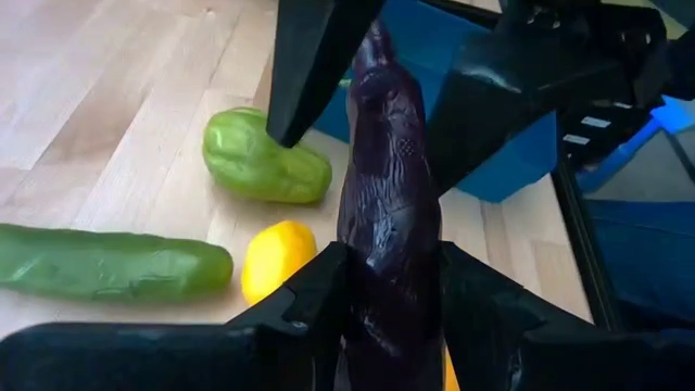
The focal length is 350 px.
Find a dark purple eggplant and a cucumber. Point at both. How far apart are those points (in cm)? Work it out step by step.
Dark purple eggplant: pixel (387, 186), depth ≈ 9.8 cm
Cucumber: pixel (109, 261), depth ≈ 20.8 cm
Gap across the image ≈ 15.9 cm
Depth gap = 20.8 − 9.8 = 11.0 cm
Straight-line distance = √(gap across the image² + depth gap²) = √(15.9² + 11.0²) = 19.3 cm
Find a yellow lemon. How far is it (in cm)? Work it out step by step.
Location: (276, 255)
Edges: (241, 283), (307, 227)
Apparent span = √((307 − 241)² + (283 − 227)²) = 87 px
Real span ≈ 5.6 cm
Depth = focal length × real span ÷ apparent span = 350 × 5.6 ÷ 87 = 22.5 cm
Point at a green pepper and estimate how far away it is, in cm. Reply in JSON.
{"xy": [261, 158], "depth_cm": 25.6}
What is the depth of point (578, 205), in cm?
37.7
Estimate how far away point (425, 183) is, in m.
0.099
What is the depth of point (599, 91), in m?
0.121
